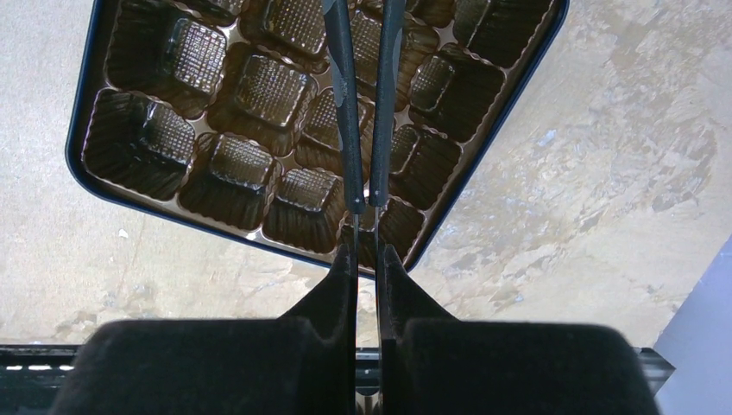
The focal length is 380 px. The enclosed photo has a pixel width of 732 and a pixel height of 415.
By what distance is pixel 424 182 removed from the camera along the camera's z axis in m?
0.23

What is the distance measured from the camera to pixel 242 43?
6.32 inches

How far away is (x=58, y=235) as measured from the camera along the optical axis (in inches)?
9.13

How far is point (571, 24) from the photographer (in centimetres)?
23.8

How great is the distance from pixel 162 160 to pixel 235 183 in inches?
1.63

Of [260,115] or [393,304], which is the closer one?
[393,304]

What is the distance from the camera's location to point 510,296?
34.0 centimetres

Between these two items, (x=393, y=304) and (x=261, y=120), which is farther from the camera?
(x=261, y=120)

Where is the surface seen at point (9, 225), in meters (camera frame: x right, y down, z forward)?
(-0.219, 0.007, 0.223)

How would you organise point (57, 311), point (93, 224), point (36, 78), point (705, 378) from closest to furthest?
point (36, 78) < point (93, 224) < point (57, 311) < point (705, 378)

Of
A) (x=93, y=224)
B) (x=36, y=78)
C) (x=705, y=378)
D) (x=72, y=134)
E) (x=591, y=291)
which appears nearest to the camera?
(x=72, y=134)

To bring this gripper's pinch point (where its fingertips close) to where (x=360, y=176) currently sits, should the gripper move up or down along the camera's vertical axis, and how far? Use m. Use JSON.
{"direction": "up", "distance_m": 0.028}

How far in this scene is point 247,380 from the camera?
0.03m

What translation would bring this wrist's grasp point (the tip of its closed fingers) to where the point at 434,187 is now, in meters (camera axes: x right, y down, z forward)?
(0.037, -0.031, 0.069)

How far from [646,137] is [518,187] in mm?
110

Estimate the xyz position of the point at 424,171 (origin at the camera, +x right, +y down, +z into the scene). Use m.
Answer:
(0.032, -0.026, 0.232)

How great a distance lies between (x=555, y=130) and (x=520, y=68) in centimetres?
9.9

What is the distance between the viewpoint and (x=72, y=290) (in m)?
0.25

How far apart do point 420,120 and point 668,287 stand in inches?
13.73

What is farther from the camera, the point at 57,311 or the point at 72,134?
the point at 57,311

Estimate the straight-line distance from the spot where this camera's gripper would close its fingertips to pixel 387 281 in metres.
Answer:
0.05

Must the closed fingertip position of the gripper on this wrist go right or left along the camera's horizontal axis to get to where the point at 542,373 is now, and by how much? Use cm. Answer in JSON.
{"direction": "right", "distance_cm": 1.6}

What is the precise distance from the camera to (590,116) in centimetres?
27.2

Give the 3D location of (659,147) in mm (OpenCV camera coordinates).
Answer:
(231, -53, 298)

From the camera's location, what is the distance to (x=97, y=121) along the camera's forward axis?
0.17 metres

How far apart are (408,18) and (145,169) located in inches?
6.14

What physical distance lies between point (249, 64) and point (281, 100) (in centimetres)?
2.5
